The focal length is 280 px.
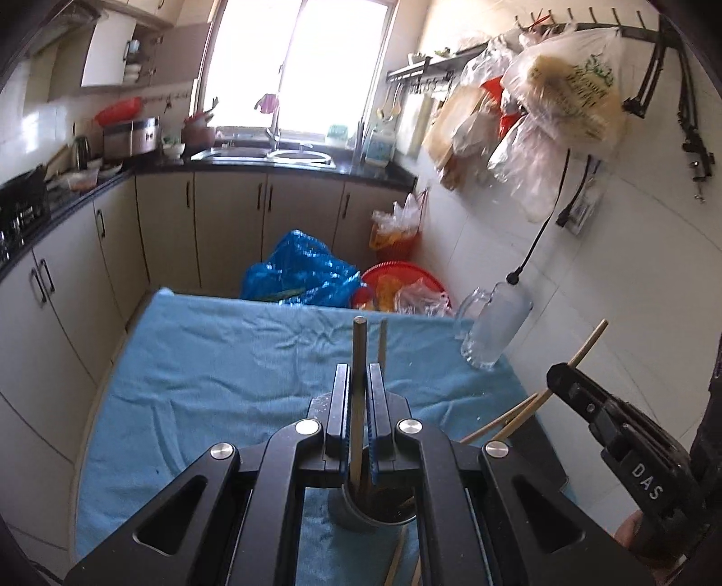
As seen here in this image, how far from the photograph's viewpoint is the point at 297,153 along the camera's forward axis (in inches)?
53.74

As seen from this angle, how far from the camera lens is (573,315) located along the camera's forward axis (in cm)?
47.3

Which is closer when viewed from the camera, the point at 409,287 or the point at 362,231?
the point at 409,287

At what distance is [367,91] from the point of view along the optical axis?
143.9cm

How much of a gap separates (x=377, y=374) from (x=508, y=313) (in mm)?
390

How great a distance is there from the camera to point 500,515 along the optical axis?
0.043m

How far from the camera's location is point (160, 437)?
246 millimetres

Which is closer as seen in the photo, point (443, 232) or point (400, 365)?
point (400, 365)

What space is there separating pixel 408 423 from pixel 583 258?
61.0 cm

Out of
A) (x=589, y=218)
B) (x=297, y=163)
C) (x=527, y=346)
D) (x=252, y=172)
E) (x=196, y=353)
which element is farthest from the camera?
(x=297, y=163)

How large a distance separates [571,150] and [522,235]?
27.4 centimetres

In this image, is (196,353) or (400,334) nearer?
(196,353)

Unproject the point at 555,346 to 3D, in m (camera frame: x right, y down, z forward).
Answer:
(0.452, 0.105, 0.515)

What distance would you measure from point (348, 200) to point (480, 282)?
0.773m

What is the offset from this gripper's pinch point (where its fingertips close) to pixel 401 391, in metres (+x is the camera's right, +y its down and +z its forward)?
(0.066, 0.104, 0.278)

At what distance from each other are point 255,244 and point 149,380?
1132 mm

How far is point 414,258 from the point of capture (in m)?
1.267

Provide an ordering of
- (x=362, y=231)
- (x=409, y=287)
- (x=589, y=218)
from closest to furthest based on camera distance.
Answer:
(x=589, y=218), (x=409, y=287), (x=362, y=231)

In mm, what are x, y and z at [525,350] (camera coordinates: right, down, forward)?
(423, 128, 608)

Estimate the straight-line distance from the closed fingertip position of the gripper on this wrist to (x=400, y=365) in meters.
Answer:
0.336

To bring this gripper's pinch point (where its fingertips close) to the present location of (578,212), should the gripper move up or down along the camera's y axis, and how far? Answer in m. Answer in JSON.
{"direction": "up", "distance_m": 0.227}

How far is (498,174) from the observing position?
1.780 feet

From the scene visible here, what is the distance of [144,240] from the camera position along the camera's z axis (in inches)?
45.79

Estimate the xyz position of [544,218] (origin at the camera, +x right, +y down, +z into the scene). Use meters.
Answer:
(0.438, -0.193, 0.526)

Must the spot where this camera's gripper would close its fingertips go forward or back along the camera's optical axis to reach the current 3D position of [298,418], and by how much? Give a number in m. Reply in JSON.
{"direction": "forward", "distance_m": 0.201}

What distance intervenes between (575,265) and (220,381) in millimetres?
708

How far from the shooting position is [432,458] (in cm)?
6.5
